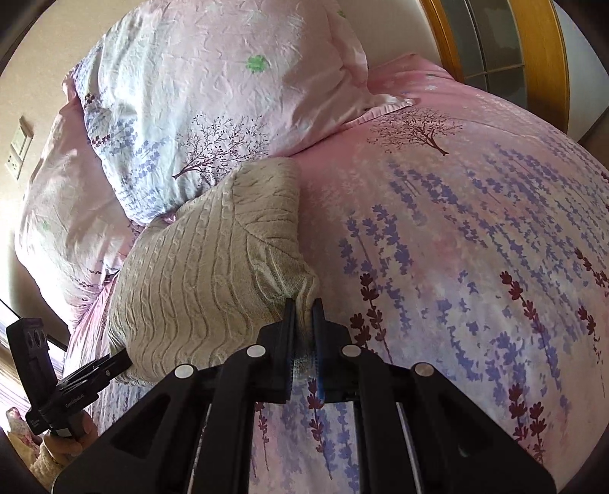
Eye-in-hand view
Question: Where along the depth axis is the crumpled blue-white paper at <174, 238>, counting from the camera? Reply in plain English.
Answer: I can't tell, because I don't see any crumpled blue-white paper.

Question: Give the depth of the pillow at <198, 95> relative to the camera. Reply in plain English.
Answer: Maybe 204mm.

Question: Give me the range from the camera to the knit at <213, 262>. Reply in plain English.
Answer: The knit at <213, 262> sits about 143mm away.

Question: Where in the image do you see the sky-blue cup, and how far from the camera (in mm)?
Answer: I can't see the sky-blue cup here.

